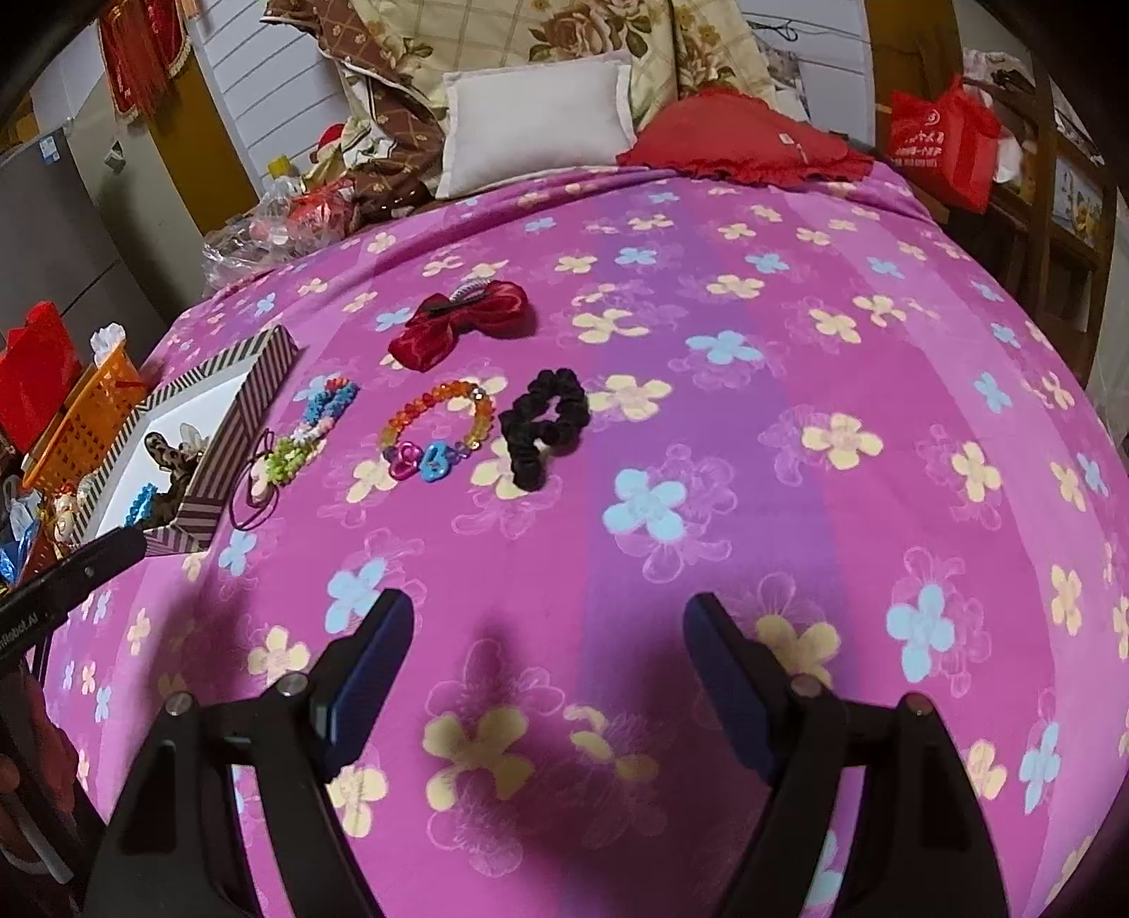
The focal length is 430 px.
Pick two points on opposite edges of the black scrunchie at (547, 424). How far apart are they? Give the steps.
True size ≈ 4.1 cm
Edge pixels: (514, 400), (570, 453)
Size in pixels = sqrt((570 - 514)^2 + (453 - 400)^2) = 77 px
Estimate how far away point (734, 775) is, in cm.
11.1
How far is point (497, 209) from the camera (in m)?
0.427
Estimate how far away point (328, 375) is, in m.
0.322
